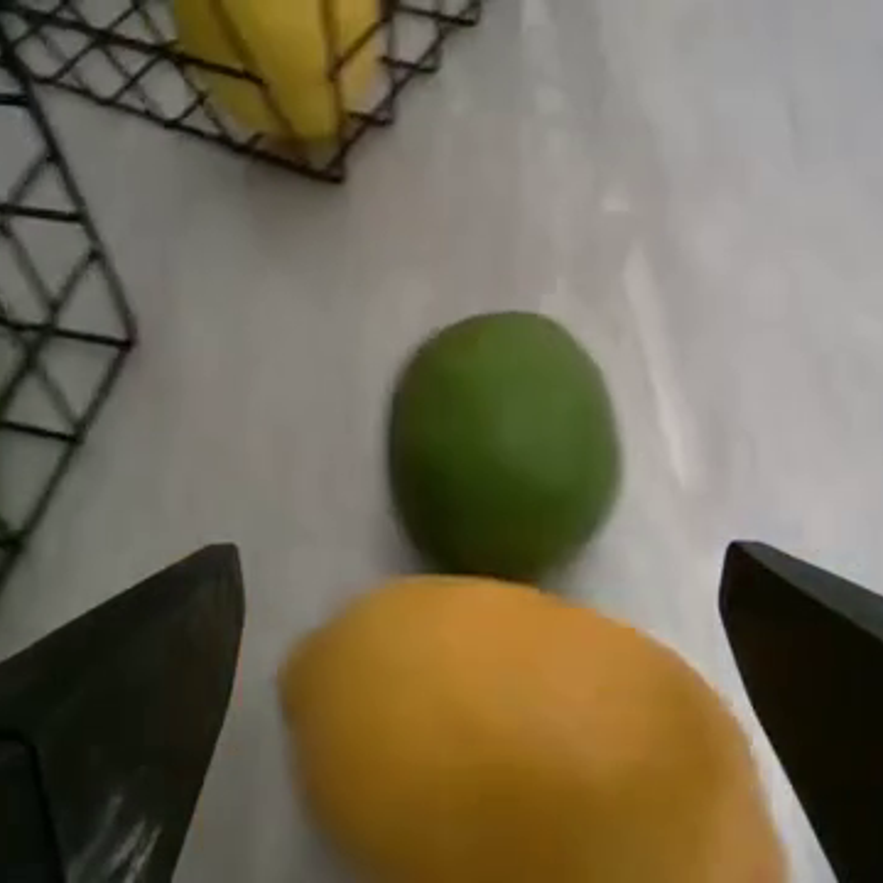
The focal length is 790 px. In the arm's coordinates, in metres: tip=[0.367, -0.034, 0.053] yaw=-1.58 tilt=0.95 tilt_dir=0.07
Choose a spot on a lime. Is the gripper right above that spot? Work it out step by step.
Lime: pixel (504, 442)
Spot straight below the gripper: (486, 598)
Error right in the image ≈ 0.005 m
Error up in the image ≈ 0.030 m
Image right, in the arm's axes = (cos(yaw), sin(yaw)) = (cos(-1.58), sin(-1.58)) = (-0.009, -1.000)
Image up, in the arm's axes = (-sin(yaw), cos(yaw)) = (1.000, -0.009)
Move = error right × image right + error up × image up = 0.005 × (-0.009, -1.000) + 0.030 × (1.000, -0.009) = (0.030, -0.005) m
Goal = tip + move = (0.367, -0.034) + (0.030, -0.005) = (0.397, -0.039) m
Distance to move = √(0.030² + (-0.005)²) = 0.030 m
Lined up (within 0.02 m)? 0.030 ≥ 0.02, so no
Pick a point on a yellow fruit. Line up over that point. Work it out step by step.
Yellow fruit: pixel (528, 732)
Spot straight below the gripper: (486, 598)
Error right in the image ≈ 0.005 m
Error up in the image ≈ -0.019 m
Image right, in the arm's axes = (cos(yaw), sin(yaw)) = (cos(-1.58), sin(-1.58)) = (-0.009, -1.000)
Image up, in the arm's axes = (-sin(yaw), cos(yaw)) = (1.000, -0.009)
Move = error right × image right + error up × image up = 0.005 × (-0.009, -1.000) + (-0.019) × (1.000, -0.009) = (-0.019, -0.005) m
Goal = tip + move = (0.367, -0.034) + (-0.019, -0.005) = (0.348, -0.039) m
Distance to move = √((-0.019)² + (-0.005)²) = 0.01965 m
Already lined up (within 0.02 m)? 0.01965 < 0.02, so yes
